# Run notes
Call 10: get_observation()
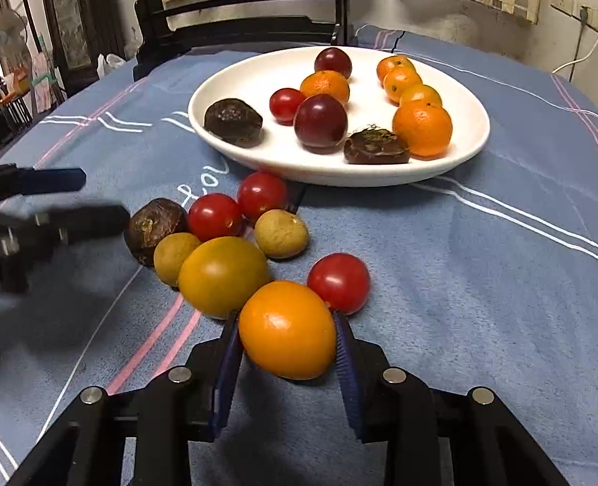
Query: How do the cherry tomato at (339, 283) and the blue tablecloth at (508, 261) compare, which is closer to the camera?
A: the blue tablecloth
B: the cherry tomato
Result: B
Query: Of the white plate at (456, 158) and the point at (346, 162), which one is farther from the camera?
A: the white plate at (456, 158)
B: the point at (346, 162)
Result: B
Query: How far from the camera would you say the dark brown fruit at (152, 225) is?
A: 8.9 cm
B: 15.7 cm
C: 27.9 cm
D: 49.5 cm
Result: B
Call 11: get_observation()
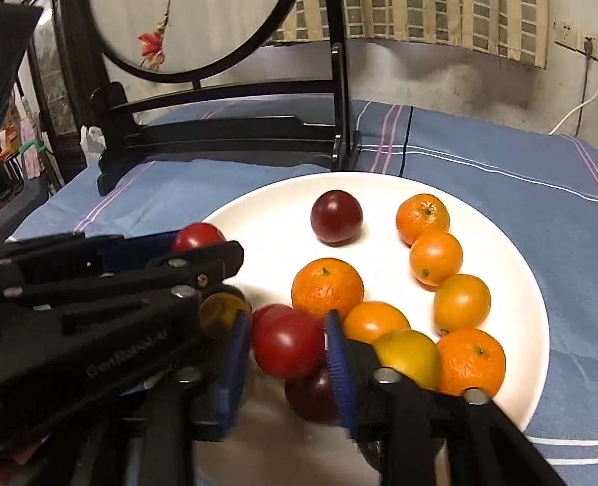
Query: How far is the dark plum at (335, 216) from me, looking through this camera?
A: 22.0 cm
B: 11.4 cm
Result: A
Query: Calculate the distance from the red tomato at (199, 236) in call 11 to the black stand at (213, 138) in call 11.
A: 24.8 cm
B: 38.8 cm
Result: A
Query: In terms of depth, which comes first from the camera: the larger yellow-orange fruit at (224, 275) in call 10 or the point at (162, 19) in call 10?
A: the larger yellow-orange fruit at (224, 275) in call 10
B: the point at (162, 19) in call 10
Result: A
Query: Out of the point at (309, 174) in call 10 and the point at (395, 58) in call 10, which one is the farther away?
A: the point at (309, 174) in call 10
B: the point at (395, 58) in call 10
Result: B
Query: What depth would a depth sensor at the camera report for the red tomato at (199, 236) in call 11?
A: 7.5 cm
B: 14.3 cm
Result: B
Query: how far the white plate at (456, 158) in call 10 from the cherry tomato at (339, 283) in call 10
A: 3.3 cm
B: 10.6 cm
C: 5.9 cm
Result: B
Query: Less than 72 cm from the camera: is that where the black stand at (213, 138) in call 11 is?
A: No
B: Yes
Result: B
